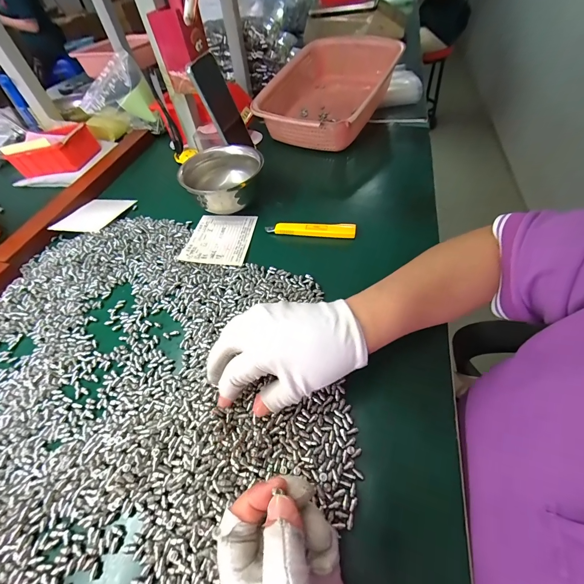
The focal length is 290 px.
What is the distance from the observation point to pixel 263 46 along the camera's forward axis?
26.18 inches

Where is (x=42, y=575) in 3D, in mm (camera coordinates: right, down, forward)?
(-183, 208, 213)

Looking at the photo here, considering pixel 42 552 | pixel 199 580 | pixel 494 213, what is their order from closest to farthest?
1. pixel 199 580
2. pixel 42 552
3. pixel 494 213

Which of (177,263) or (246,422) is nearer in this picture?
(246,422)

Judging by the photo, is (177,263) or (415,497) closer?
(415,497)

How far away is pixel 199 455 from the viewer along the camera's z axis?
0.787 feet

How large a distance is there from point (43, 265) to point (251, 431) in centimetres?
36.8

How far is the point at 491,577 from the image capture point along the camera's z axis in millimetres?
189

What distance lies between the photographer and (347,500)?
0.722 ft

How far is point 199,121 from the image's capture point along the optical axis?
53.5 centimetres

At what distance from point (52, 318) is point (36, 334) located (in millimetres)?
23

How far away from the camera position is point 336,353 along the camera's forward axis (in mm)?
230

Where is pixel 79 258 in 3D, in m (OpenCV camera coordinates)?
(-0.291, -0.046, 0.398)

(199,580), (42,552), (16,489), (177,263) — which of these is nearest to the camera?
(199,580)

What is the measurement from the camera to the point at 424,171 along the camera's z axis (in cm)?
46.8

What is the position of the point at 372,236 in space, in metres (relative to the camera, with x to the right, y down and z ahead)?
(0.111, -0.077, 0.401)

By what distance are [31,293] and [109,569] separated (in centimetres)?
32.8

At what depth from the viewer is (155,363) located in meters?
0.311

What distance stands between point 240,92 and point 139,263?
17.19 inches

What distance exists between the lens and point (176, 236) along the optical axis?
1.423 ft

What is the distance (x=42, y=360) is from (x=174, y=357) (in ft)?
0.496

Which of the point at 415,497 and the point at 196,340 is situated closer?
the point at 415,497

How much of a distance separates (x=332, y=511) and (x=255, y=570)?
76mm
